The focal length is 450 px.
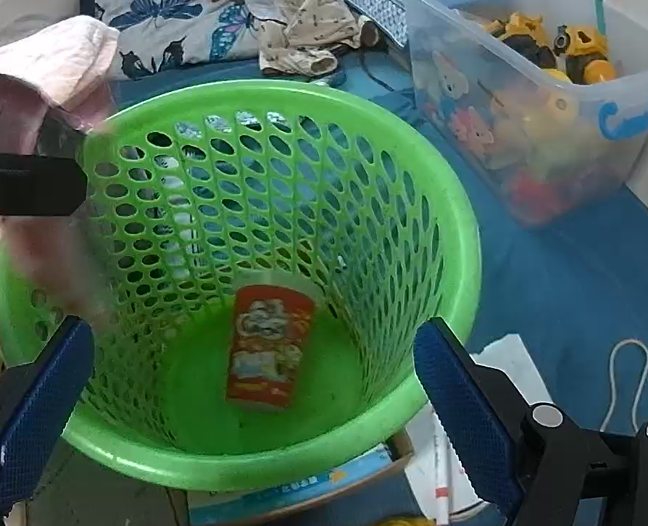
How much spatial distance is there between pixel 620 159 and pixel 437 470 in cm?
50.2

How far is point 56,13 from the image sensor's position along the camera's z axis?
0.911 metres

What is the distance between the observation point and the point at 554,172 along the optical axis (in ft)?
1.723

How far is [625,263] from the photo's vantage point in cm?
54.3

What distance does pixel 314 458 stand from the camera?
0.156 m

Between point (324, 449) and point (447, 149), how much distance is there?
2.087ft

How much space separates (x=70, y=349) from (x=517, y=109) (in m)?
0.572

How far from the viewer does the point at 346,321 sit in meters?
0.428

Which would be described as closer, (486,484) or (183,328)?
(486,484)

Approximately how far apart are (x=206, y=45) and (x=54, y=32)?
543mm

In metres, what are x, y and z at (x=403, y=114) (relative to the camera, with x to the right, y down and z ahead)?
(0.151, -0.267, 0.782)

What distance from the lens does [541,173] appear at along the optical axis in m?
0.536

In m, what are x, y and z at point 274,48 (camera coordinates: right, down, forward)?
(-0.103, -0.483, 0.928)

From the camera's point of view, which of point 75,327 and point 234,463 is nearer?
point 75,327

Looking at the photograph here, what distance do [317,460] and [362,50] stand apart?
3.203ft

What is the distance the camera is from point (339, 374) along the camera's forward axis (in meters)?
0.403

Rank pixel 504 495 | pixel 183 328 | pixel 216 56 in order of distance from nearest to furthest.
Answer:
pixel 504 495
pixel 183 328
pixel 216 56

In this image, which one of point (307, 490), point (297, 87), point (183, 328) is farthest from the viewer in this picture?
point (183, 328)

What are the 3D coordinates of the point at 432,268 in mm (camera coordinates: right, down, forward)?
(62, 4, 252)

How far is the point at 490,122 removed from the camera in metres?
0.577

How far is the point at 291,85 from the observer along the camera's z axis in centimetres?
30.5

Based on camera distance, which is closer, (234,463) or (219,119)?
(234,463)

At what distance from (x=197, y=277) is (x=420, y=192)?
225mm
